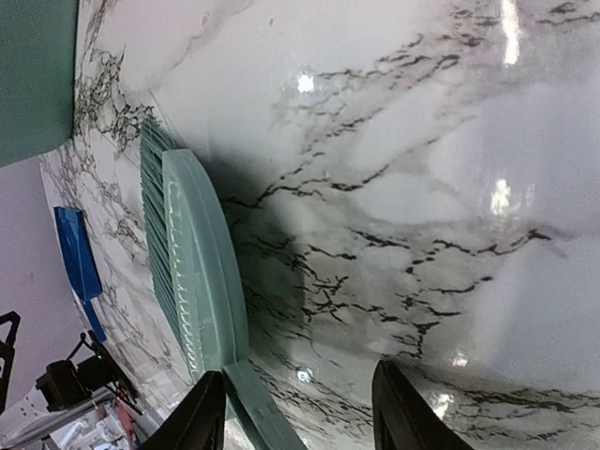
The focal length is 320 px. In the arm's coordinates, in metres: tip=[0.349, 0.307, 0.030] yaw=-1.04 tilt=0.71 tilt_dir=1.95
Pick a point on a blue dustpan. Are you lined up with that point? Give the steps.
Blue dustpan: at (66, 227)
Where the gripper would land if lowered straight down: (295, 386)
Offset right in the picture ≈ -0.403 m
Offset up in the picture ≈ -0.045 m, ignoring height (the point only appears above the landing spot because of the viewpoint)
Picture right, in the arm's axes = (cos(yaw), sin(yaw)) = (cos(-1.04), sin(-1.04)) = (0.506, -0.862)
Picture up, in the arm's axes = (-sin(yaw), cos(yaw)) = (0.862, 0.506)
Move = offset right × picture right + offset up × picture up = -0.403 × (0.506, -0.862) + (-0.045) × (0.862, 0.506) = (-0.243, 0.325) m
Goal = tip + move = (0.349, 0.307) + (-0.243, 0.325) = (0.106, 0.632) m
Distance to move = √((-0.243)² + 0.325²) = 0.406 m
Lined up (within 0.02 m)? 0.406 ≥ 0.02, so no
